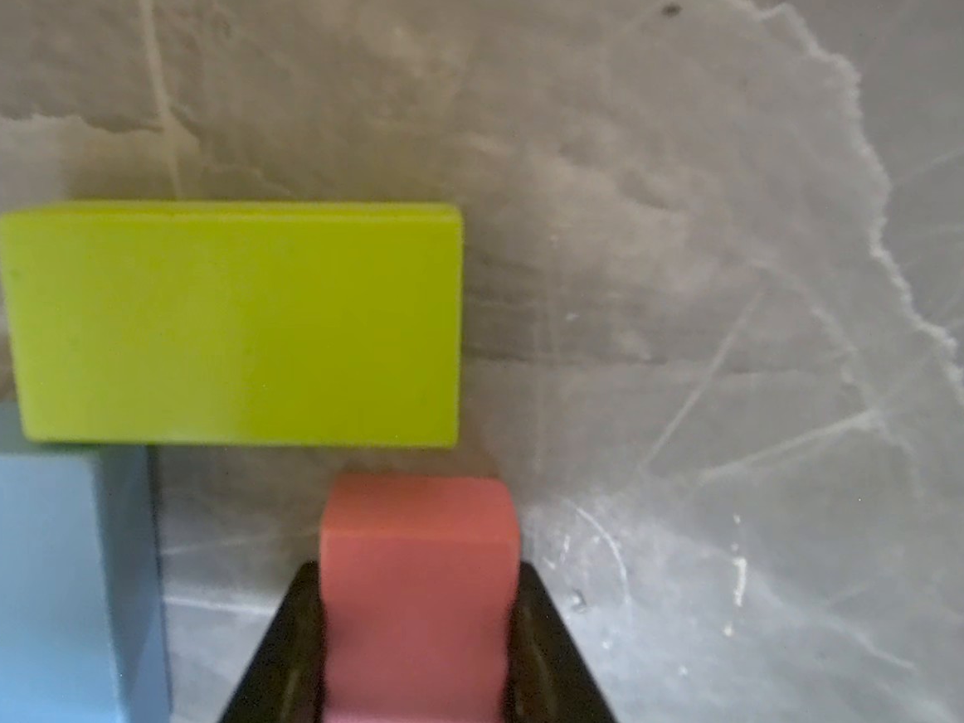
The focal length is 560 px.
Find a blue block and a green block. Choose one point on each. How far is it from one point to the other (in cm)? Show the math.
Blue block: at (32, 517), depth: about 8.1 cm
Green block: at (198, 321), depth: about 7.4 cm
Offset across the image: about 3.8 cm
Depth offset = 8.1 - 7.4 = 0.7 cm
Straight-line distance = sqrt(offset across the image^2 + depth offset^2) = sqrt(3.8^2 + 0.7^2) = 3.9 cm
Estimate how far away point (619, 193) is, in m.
0.084
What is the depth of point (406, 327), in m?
0.074
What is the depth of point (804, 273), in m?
0.086
